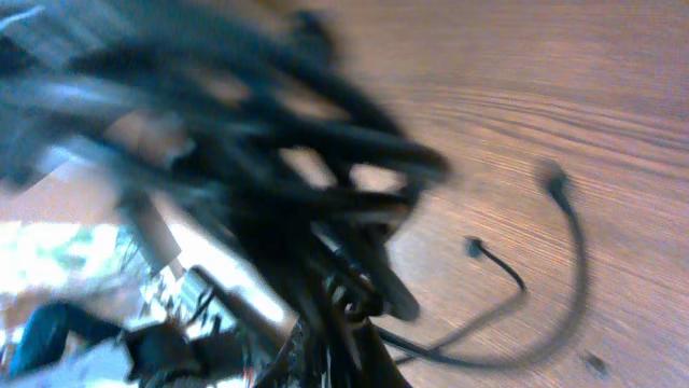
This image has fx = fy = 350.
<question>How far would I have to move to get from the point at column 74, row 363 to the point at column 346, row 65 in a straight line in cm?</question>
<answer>around 43.0 cm</answer>
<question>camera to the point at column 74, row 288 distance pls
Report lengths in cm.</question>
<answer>around 209.8 cm</answer>
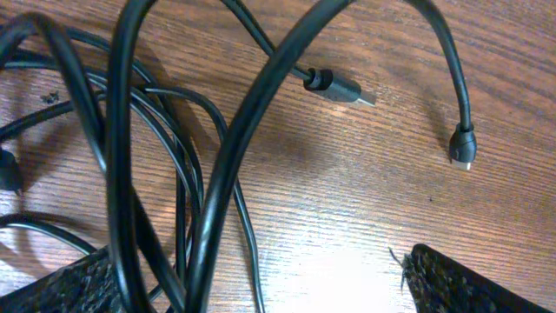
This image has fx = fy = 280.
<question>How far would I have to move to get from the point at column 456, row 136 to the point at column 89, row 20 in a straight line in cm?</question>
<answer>around 15.8 cm</answer>
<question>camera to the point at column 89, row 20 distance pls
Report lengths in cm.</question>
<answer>around 9.6 cm</answer>
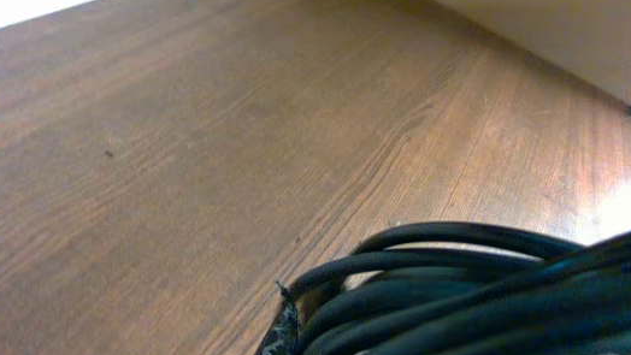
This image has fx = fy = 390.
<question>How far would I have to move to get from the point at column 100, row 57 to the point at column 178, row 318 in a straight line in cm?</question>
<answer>around 30.8 cm</answer>
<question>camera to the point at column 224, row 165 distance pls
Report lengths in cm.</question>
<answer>around 37.2 cm</answer>
